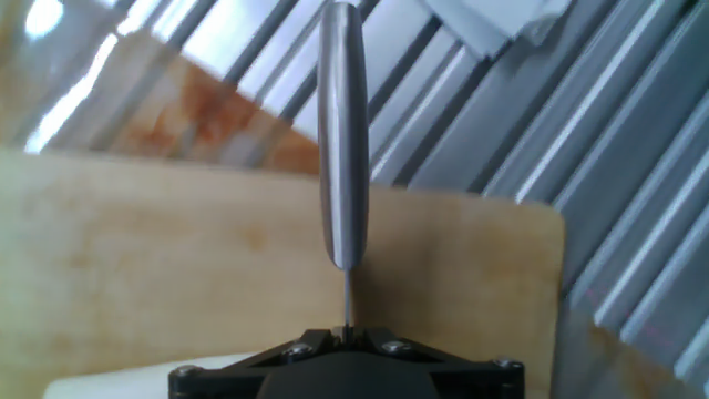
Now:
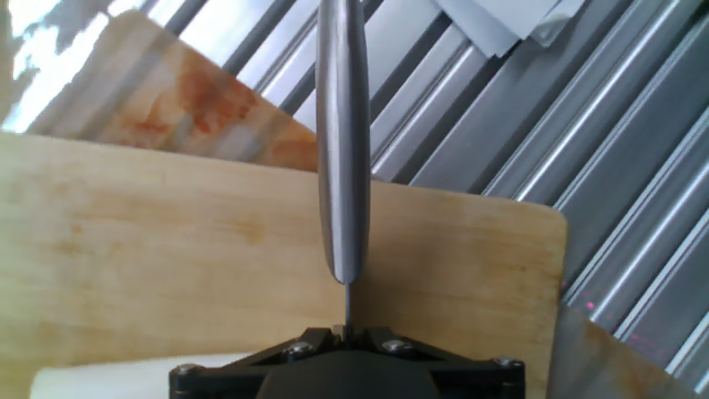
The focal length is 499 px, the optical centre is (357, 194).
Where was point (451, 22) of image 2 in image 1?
[441, 25]
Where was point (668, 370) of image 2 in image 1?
[677, 369]
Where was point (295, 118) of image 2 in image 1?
[296, 123]
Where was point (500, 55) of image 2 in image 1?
[491, 55]
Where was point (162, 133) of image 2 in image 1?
[167, 143]
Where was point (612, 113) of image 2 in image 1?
[609, 111]
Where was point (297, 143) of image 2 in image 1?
[298, 148]
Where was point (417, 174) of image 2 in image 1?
[415, 176]
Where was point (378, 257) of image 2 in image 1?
[378, 260]
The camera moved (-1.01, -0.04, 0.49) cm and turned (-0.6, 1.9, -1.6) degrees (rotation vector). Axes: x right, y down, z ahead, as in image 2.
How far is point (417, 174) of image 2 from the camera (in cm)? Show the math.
Match in image 1: (415, 176)
Lens distortion: small
Without the rotation = (415, 176) rotated by (0.6, -1.9, 1.6) degrees = (399, 172)
Parallax in x = 399 − 417 = -18 px
Pixels from centre = 399 − 357 = 42 px
Depth = (focal length × move right − pixels from centre × move ahead) / parallax = (499 × (-1.01) − 42 × 0.49) / (-18) = (-503.99 − 20.58) / (-18) = -524.57 / (-18) = 29.1 cm
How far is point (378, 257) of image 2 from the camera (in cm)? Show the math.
Match in image 1: (378, 260)
Lens distortion: small
Without the rotation = (378, 260) rotated by (0.6, -1.9, 1.6) degrees = (360, 255)
Parallax in x = 360 − 378 = -18 px
Pixels from centre = 360 − 357 = 3 px
Depth = (focal length × move right − pixels from centre × move ahead) / parallax = (499 × (-1.01) − 3 × 0.49) / (-18) = (-503.99 − 1.47) / (-18) = -505.46 / (-18) = 28.1 cm
